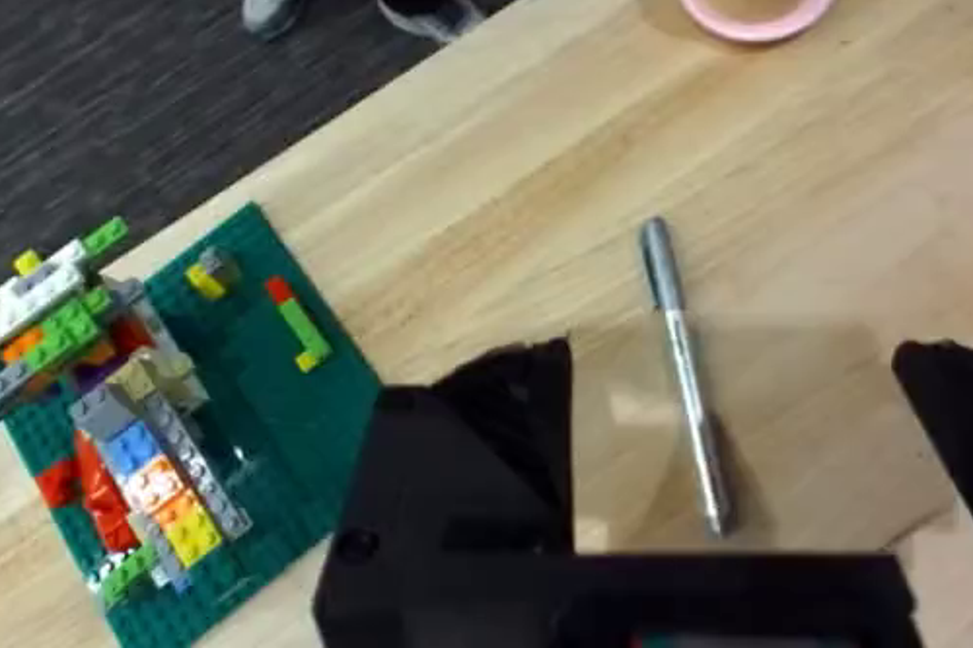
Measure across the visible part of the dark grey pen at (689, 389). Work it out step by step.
Actual size ~ 14.1 cm
Edges: (650, 221), (724, 534)
Apparent size = sqrt((724 - 650)**2 + (534 - 221)**2) = 322 px
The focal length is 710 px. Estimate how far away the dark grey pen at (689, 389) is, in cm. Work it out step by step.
Depth = focal length * actual size / apparent size = 710 * 14.1 / 322 = 31.1 cm
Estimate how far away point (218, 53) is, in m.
1.44
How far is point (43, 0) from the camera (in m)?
1.51
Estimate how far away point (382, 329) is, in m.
0.34
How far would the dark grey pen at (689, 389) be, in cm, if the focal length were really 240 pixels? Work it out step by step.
Depth = focal length * actual size / apparent size = 240 * 14.1 / 322 = 10.5 cm
